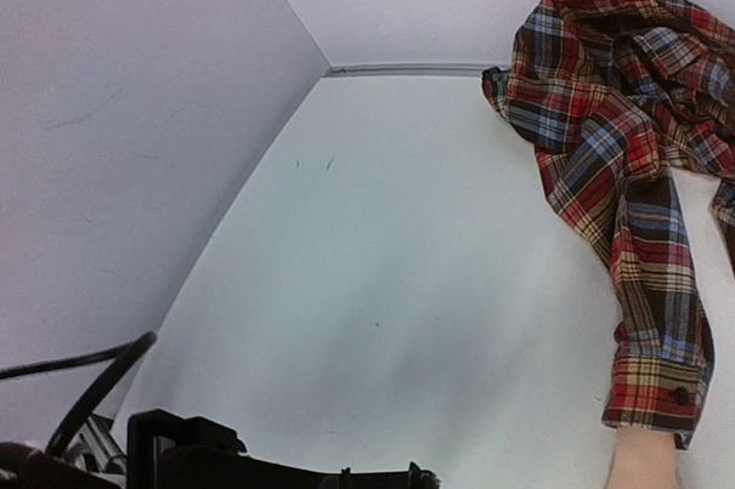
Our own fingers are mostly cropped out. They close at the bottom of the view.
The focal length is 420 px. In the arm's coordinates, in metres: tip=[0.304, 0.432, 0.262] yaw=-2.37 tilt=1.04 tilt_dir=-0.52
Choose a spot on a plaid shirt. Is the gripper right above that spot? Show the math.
Plaid shirt: pixel (627, 85)
Where the gripper would land: (520, 483)
Error right in the picture ≈ 0.190 m
Error up in the picture ≈ 0.347 m
Picture right, in the arm's axes = (cos(yaw), sin(yaw)) = (cos(-2.37), sin(-2.37)) = (-0.717, -0.697)
Picture up, in the arm's axes = (-sin(yaw), cos(yaw)) = (0.697, -0.717)
Move = error right × picture right + error up × picture up = 0.190 × (-0.717, -0.697) + 0.347 × (0.697, -0.717) = (0.106, -0.381) m
New position = tip + move = (0.304, 0.432) + (0.106, -0.381) = (0.410, 0.051) m
Distance to move = √(0.106² + (-0.381)²) = 0.395 m
Lined up (within 0.02 m)? 0.395 ≥ 0.02, so no
